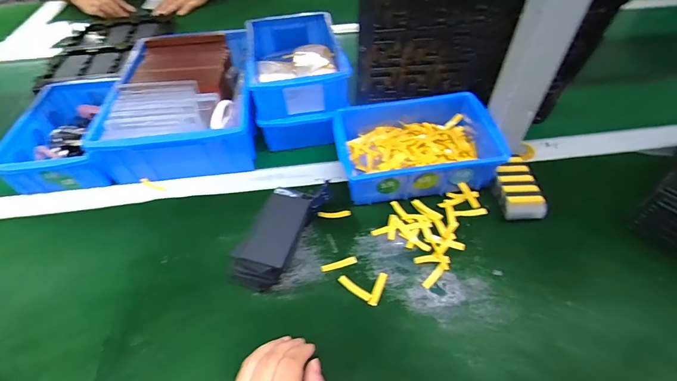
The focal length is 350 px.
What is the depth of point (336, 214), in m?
0.434
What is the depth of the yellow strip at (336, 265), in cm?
39.1
